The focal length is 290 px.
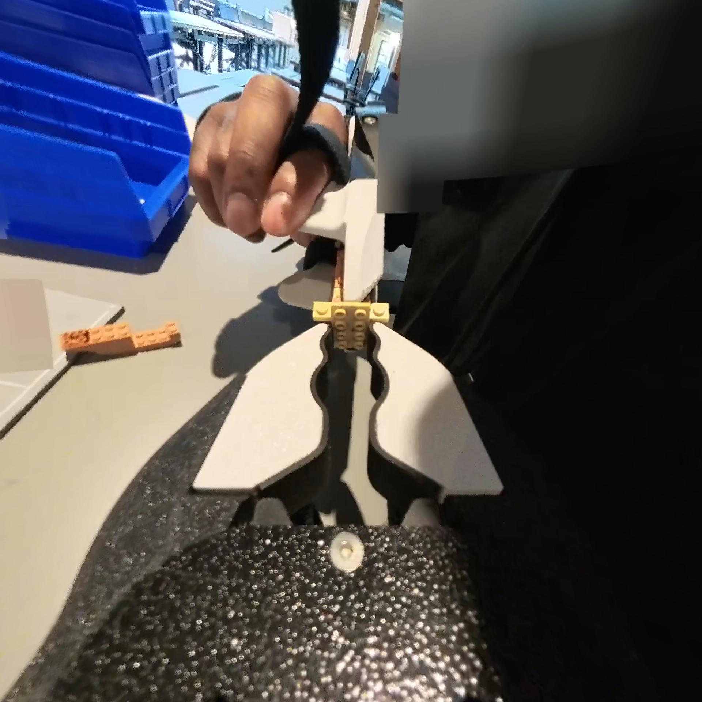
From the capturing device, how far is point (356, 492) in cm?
21.3

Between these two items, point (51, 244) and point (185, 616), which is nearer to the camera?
point (185, 616)

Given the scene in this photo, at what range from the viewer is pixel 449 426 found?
77 millimetres

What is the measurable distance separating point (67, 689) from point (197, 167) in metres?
0.19

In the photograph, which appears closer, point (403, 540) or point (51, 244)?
point (403, 540)

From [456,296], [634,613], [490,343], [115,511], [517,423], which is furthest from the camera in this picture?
[456,296]

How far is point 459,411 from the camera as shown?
0.267ft

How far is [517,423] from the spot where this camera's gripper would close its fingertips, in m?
0.15

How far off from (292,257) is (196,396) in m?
0.25

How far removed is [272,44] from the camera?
4.93m

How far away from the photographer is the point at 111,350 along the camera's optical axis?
227 millimetres

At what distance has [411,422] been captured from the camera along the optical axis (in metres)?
0.08

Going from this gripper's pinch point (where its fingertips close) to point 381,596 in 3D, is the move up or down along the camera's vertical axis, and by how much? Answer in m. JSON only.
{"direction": "down", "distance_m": 0.048}

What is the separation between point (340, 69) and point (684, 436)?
580.0 centimetres

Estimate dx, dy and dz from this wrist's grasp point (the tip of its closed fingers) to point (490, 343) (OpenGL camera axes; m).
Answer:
(0.115, -0.004, -0.100)

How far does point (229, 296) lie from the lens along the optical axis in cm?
31.7

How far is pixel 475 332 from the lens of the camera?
0.26m

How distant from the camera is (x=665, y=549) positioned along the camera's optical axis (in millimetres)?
141

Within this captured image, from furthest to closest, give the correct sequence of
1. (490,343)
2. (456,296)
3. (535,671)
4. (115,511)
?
1. (456,296)
2. (490,343)
3. (115,511)
4. (535,671)

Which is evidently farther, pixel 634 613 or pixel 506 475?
pixel 634 613

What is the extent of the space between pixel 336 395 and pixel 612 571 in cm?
20.3

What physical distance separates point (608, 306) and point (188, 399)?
0.943ft

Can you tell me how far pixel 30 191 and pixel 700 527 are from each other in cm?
49.6

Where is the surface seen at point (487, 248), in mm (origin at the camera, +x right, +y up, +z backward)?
(116, 87, -250)

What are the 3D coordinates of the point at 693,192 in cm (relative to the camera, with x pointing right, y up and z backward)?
(17.1, 7.9, -14.7)

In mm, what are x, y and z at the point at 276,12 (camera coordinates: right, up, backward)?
(-1169, 5286, -4606)

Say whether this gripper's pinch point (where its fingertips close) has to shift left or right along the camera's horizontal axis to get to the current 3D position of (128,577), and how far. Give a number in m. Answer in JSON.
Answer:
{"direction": "left", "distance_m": 0.036}
